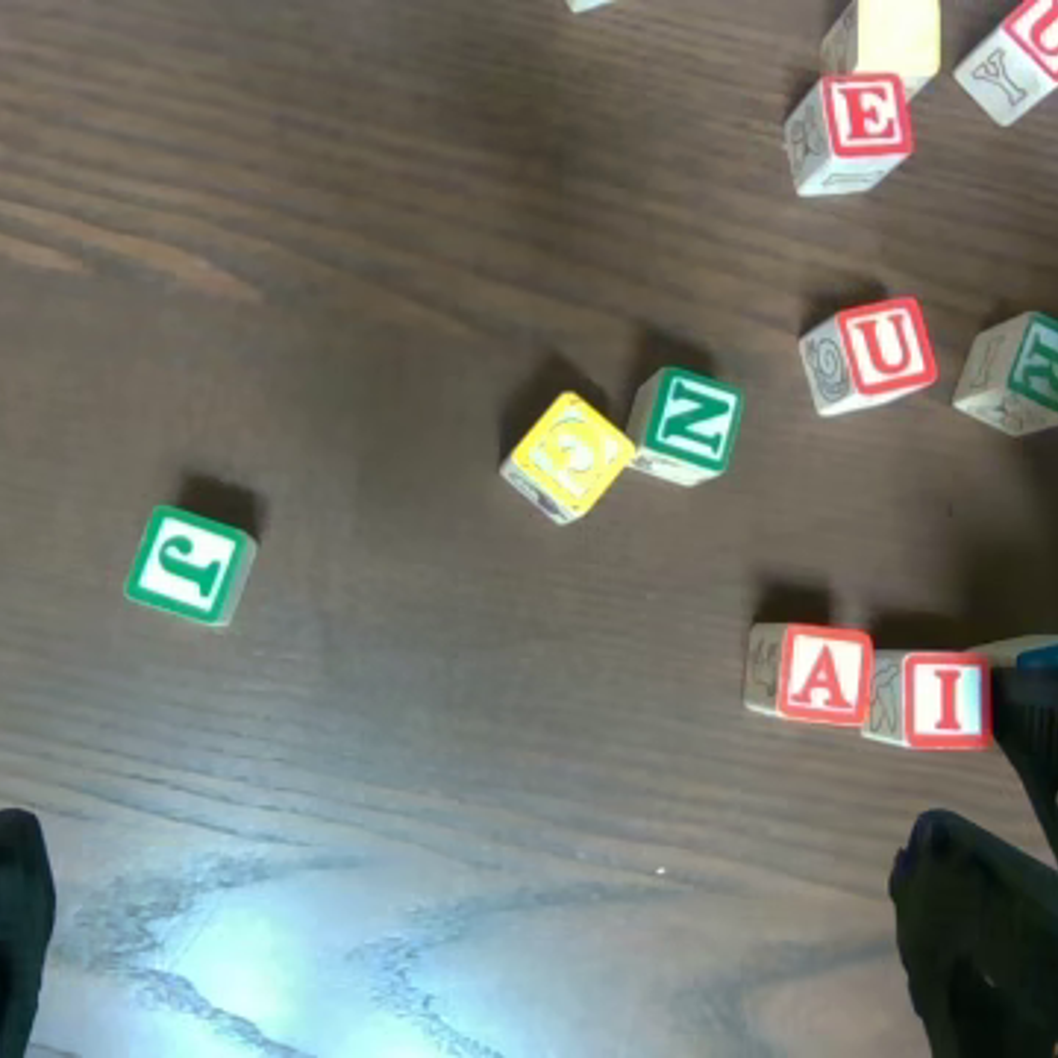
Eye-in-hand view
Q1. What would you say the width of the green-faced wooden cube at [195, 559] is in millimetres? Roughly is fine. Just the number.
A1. 33

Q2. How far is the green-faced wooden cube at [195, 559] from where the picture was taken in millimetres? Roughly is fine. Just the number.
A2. 291

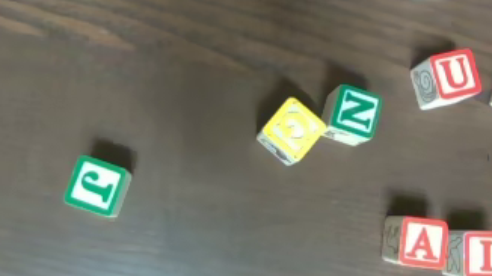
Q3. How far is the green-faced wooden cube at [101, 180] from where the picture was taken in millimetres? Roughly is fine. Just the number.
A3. 290

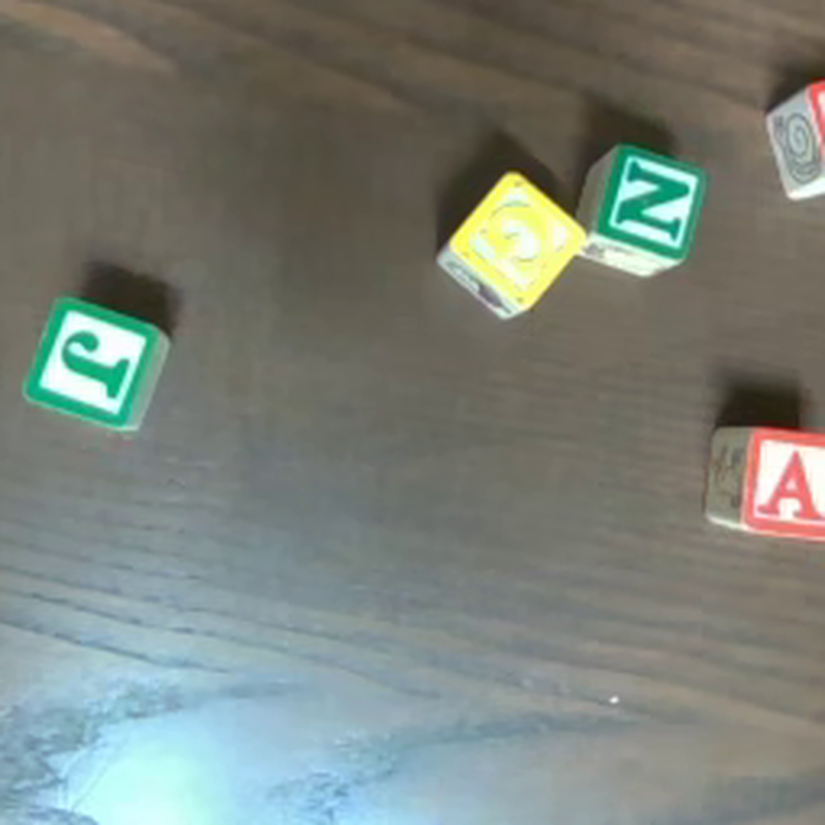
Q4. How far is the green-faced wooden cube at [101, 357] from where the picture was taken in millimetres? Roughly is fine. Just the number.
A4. 291

